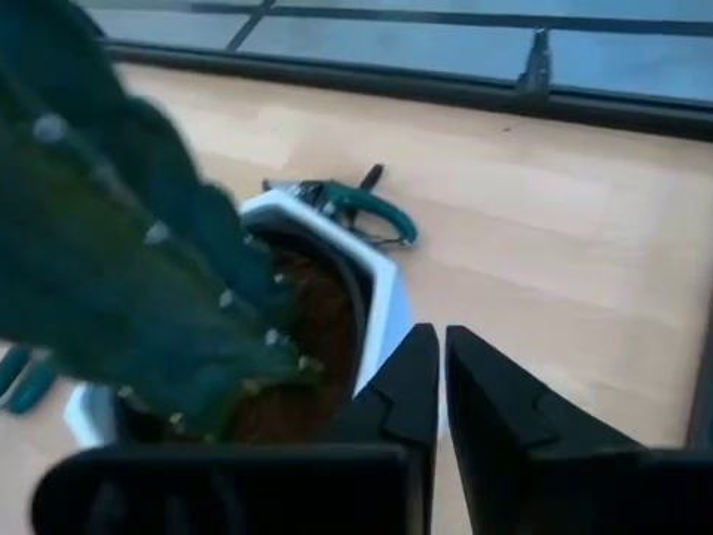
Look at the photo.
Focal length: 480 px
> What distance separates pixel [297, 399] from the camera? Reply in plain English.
19.3 cm, roughly.
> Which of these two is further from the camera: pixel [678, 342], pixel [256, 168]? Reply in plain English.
Pixel [256, 168] lies farther out.
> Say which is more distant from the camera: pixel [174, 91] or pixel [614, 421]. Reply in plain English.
Probably pixel [174, 91].
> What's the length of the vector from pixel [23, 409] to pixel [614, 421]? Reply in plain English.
Roughly 41.5 cm in a straight line.
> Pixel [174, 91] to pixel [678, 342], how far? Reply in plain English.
Approximately 54.3 cm.
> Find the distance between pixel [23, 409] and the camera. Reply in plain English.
Roughly 38.6 cm from the viewpoint.
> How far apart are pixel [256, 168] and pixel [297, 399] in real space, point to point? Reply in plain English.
Around 30.3 cm.
